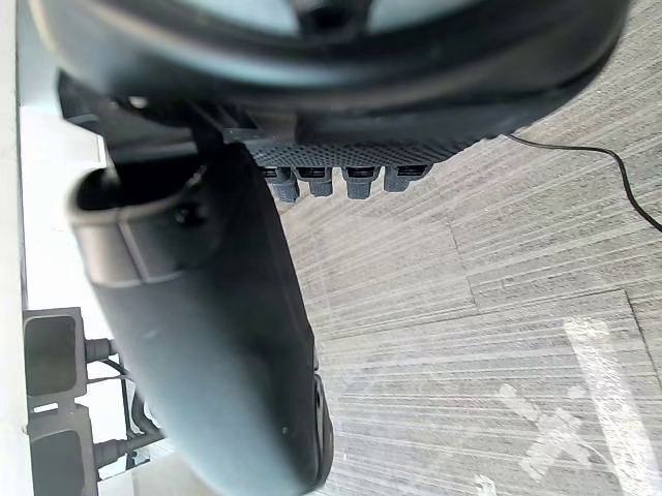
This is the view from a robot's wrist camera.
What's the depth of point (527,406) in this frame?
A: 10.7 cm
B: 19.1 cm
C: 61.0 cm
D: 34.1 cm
C
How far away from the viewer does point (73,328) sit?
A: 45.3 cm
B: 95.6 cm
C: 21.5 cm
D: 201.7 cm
B
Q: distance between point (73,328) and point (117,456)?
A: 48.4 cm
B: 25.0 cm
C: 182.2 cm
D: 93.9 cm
A
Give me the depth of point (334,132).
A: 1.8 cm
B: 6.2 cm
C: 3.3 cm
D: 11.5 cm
B
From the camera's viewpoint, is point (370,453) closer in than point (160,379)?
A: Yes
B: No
B
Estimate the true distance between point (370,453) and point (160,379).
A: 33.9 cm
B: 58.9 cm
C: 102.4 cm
C
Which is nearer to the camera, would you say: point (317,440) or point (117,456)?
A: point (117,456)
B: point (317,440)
B
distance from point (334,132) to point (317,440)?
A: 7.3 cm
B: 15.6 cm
A
